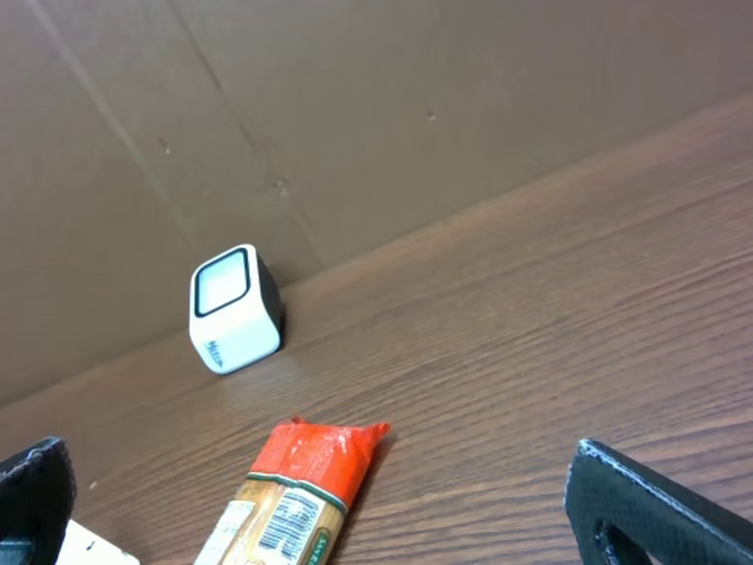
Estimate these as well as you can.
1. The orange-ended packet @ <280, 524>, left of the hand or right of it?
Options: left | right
left
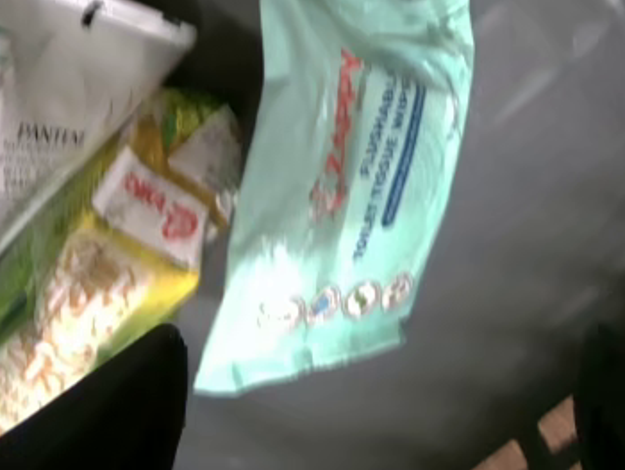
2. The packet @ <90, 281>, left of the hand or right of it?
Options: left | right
left
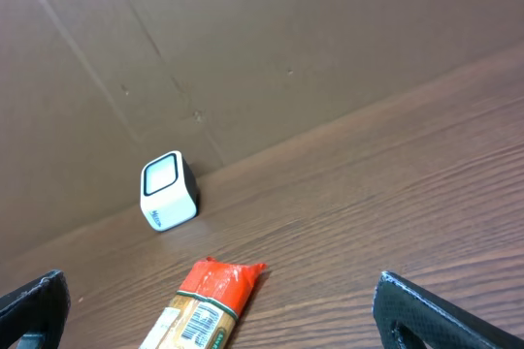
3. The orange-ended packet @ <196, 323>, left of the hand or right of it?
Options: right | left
left
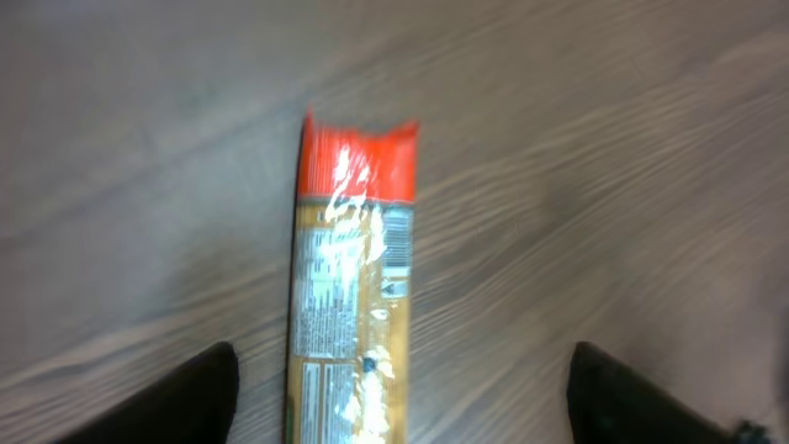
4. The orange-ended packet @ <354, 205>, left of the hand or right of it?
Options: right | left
left
